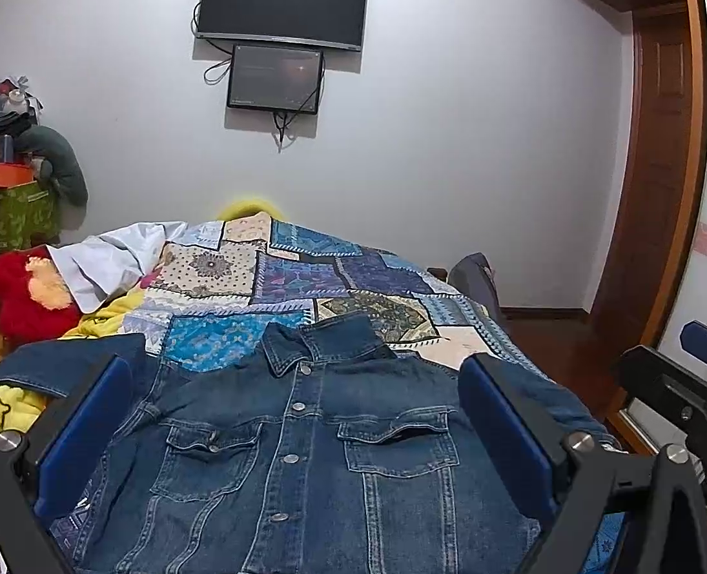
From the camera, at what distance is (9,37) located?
1.16 meters

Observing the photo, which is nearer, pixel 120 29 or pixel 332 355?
pixel 332 355

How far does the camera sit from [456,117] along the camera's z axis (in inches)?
70.74

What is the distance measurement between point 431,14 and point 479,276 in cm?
131.9

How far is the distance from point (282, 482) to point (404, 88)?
1.78 meters

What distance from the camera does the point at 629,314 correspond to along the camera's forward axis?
76.20 inches

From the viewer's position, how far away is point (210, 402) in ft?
1.76

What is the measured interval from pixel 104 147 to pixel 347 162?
118.9cm

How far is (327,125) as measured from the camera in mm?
1714

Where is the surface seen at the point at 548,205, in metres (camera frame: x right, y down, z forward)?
(1.146, -0.436, 2.070)

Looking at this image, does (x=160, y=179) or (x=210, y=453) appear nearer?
(x=210, y=453)

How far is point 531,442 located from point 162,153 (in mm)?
1912

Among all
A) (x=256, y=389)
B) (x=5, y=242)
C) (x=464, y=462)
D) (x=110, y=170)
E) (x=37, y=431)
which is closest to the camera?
(x=37, y=431)

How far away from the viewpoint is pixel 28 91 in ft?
4.29

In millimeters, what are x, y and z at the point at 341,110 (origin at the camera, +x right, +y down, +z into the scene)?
(-40, -807, 1697)

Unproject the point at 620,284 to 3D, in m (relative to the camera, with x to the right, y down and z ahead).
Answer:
(1.669, 0.036, 2.058)

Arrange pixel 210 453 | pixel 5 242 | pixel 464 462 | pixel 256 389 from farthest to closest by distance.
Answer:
1. pixel 5 242
2. pixel 256 389
3. pixel 210 453
4. pixel 464 462

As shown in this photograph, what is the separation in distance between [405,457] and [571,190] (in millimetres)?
2208

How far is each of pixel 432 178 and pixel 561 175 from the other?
837mm

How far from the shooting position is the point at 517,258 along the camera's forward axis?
216.0cm

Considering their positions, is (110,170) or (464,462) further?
(110,170)

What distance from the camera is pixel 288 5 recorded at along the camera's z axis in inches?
55.21

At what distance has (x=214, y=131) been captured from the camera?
64.16 inches
